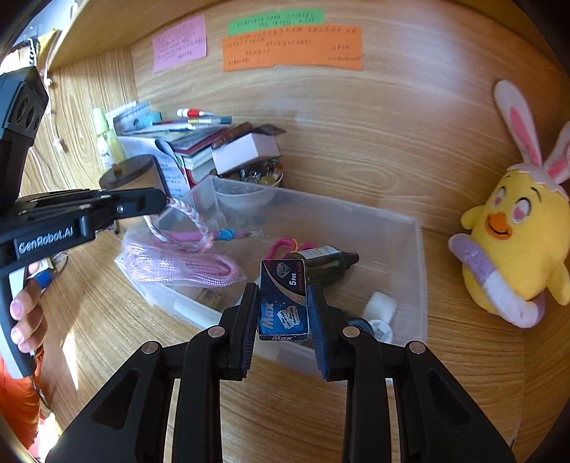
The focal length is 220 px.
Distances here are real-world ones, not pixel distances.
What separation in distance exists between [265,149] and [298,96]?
0.295ft

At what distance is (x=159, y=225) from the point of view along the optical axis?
0.190m

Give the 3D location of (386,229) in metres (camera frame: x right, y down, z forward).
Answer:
(0.112, -0.007, 0.213)

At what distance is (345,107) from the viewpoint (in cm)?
24.2

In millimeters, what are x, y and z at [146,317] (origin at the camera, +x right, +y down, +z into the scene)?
(-151, 91, 202)

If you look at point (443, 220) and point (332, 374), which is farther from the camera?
point (443, 220)

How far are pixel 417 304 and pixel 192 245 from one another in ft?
0.613

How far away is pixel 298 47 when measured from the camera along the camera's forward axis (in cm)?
20.8

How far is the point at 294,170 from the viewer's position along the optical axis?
1.101 feet

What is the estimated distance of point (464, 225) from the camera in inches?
9.22

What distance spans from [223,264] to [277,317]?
110 millimetres

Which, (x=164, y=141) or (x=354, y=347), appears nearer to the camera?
(x=354, y=347)

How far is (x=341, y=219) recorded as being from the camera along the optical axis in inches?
9.05

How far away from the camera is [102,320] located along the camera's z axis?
19.1 centimetres

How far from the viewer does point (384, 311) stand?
0.159m

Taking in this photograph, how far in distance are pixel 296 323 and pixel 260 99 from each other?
1.000 ft

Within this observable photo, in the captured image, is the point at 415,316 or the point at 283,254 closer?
the point at 415,316

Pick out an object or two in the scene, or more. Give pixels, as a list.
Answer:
- pink rope (185,267)
- clear plastic bin (420,271)
- pink-and-white braided cord (191,214)
